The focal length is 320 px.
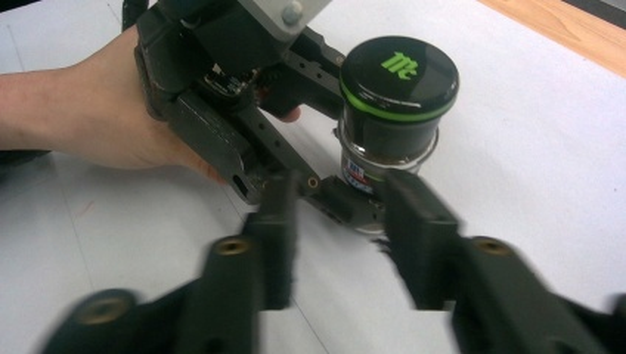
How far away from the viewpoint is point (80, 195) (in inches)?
8.43

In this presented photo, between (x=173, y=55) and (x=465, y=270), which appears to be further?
(x=173, y=55)

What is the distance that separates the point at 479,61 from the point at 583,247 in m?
0.160

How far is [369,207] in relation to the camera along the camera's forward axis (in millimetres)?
151

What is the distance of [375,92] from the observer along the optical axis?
0.338ft

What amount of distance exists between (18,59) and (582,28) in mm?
536

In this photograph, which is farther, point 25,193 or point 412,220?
point 25,193

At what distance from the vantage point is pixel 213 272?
0.061 m

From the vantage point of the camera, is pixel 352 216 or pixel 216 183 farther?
pixel 216 183

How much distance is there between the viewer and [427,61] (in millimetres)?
110

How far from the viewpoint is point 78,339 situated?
5.0cm

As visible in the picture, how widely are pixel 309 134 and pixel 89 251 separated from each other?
15.8 centimetres

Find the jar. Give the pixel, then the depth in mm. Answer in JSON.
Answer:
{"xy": [391, 111], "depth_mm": 101}

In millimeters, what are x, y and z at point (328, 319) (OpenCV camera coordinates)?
(8, 75, 168)

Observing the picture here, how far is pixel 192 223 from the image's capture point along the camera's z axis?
201mm

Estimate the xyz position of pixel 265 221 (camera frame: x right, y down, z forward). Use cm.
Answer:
(-1.1, 1.0, 7.4)

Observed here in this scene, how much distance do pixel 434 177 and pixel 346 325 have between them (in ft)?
0.354

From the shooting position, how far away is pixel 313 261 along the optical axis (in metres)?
0.185

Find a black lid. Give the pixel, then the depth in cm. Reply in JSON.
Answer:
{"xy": [399, 73], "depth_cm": 10.7}
